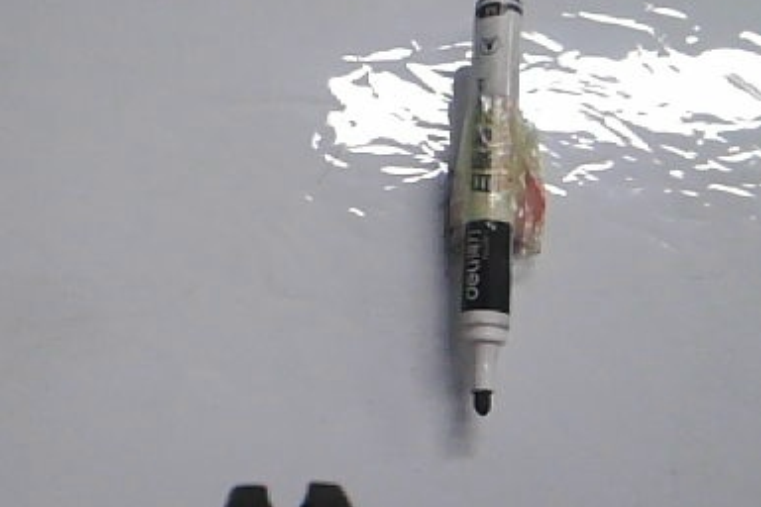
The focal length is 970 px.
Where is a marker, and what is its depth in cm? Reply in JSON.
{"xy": [484, 187], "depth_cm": 29.6}
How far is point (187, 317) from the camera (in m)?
0.309
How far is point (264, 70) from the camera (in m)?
0.338
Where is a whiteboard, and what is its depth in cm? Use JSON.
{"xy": [48, 143], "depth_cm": 32.9}
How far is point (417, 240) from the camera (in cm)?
31.8
